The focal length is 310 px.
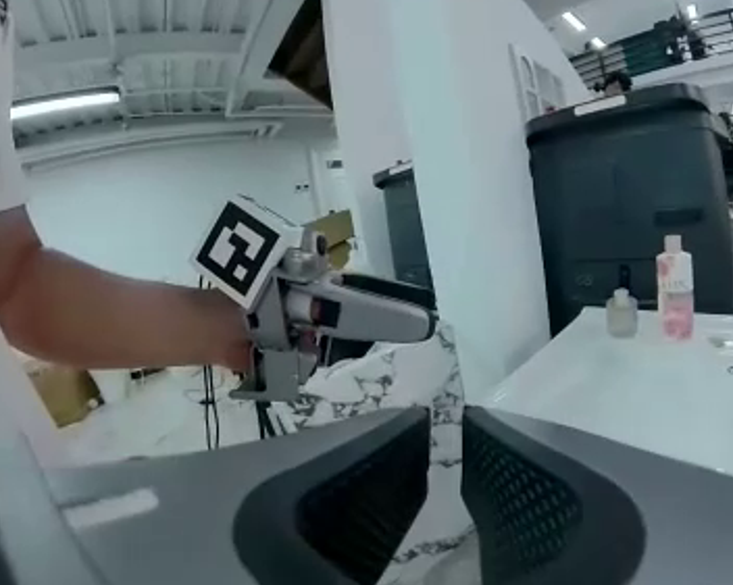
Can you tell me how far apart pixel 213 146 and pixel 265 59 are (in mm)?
1801

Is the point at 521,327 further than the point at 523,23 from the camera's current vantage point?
No

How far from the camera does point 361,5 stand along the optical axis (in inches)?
55.12

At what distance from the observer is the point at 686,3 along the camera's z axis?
1.96 meters

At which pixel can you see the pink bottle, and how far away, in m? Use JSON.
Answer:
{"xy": [675, 288], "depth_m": 0.394}

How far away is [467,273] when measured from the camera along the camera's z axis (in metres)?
0.74

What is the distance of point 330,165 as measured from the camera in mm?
4280

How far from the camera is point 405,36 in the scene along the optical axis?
0.67m

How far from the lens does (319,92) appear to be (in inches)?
111.75

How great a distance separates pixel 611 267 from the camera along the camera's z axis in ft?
2.17

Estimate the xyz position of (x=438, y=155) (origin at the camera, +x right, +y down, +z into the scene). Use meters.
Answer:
(0.163, -0.332, 0.698)

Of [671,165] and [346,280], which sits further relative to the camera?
[671,165]

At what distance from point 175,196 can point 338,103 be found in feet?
9.98

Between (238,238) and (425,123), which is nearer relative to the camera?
(238,238)

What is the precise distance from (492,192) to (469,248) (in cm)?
14.9

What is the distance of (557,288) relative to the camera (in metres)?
0.81

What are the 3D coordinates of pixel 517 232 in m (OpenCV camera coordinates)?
(0.384, -0.154, 0.733)

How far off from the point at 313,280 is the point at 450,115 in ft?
1.95
